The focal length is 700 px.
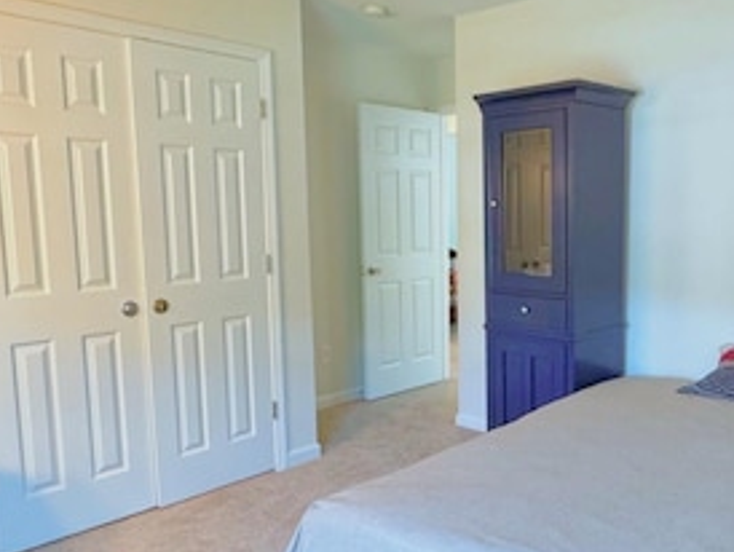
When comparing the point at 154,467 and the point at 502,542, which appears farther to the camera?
the point at 154,467

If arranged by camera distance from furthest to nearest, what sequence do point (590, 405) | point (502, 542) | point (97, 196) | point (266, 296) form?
point (266, 296), point (97, 196), point (590, 405), point (502, 542)

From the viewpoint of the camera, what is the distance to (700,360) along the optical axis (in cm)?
301

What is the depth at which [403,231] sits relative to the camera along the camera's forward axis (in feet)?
16.1

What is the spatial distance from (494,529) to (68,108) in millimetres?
2306

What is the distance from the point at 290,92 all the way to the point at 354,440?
190 cm

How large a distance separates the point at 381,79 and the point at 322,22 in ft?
2.61

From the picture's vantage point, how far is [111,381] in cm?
311

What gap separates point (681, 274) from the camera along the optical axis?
3.05 m

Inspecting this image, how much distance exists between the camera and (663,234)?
3108 millimetres

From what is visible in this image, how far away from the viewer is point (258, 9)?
3422 millimetres

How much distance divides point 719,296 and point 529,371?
0.95m

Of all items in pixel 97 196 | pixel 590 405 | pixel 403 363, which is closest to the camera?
pixel 590 405

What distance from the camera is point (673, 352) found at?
3115 mm

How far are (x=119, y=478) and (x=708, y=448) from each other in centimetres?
240

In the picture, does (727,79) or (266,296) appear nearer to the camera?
(727,79)

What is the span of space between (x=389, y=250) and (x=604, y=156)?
2.02 meters

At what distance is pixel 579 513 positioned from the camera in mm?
1627

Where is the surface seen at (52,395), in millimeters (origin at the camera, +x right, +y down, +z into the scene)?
(-1188, 477, 2975)

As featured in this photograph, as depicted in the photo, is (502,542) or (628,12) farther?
(628,12)

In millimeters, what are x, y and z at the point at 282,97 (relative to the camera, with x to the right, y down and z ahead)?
(-363, -855, 3526)

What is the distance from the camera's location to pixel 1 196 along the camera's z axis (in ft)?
9.26

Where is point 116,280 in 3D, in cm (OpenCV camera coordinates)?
(-98, 3, 308)
